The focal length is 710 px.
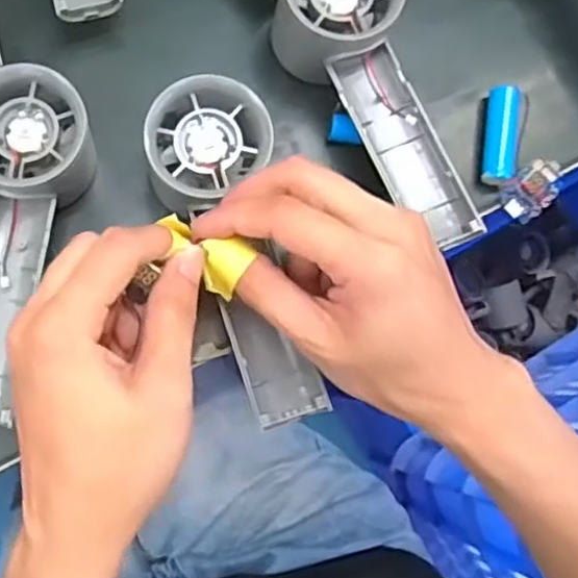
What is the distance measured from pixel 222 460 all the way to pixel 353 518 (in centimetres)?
10.1

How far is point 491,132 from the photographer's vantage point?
0.379m

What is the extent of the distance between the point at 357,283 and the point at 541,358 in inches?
22.46

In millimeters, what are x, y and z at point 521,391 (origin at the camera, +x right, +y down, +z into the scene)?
(97, 42, 326)

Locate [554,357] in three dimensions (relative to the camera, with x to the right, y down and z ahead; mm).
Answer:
(263, 66, 775)

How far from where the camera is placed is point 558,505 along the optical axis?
32.2 centimetres

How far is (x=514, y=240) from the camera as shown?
37.39 inches

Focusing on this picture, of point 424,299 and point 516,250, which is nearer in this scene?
point 424,299

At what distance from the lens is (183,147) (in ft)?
1.040

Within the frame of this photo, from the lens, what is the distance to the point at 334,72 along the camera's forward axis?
34.6 centimetres

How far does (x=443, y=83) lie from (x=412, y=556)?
0.329 metres

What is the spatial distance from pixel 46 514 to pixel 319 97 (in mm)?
250

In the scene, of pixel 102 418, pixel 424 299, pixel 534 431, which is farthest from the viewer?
pixel 534 431

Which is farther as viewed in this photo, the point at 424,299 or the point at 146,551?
the point at 146,551

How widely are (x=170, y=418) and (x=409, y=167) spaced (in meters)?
0.175

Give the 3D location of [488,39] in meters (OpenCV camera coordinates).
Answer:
(0.107, -0.137, 0.395)

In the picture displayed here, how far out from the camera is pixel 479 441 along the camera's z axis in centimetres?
30.6

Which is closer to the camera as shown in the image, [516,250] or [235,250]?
[235,250]

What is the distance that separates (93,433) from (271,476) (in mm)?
273

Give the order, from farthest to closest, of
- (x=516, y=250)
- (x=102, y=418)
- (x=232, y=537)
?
1. (x=516, y=250)
2. (x=232, y=537)
3. (x=102, y=418)

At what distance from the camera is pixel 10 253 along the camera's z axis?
0.315 metres

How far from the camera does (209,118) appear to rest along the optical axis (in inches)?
12.60

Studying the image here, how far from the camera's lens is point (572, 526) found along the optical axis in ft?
1.064
